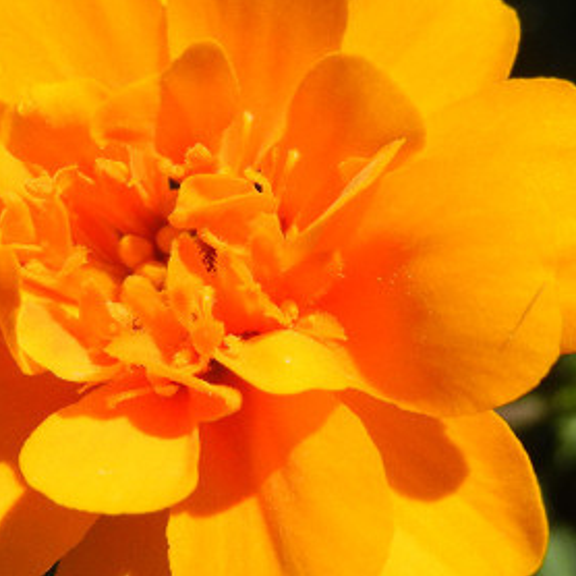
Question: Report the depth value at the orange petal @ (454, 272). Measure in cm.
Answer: 9.3 centimetres

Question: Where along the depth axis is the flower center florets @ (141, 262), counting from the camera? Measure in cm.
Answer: 10.3 centimetres

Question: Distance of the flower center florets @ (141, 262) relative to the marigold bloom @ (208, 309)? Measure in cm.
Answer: 0.8 centimetres

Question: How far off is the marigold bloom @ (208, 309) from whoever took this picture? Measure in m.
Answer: 0.096 metres

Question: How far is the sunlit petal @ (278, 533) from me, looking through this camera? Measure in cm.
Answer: 9.3 centimetres

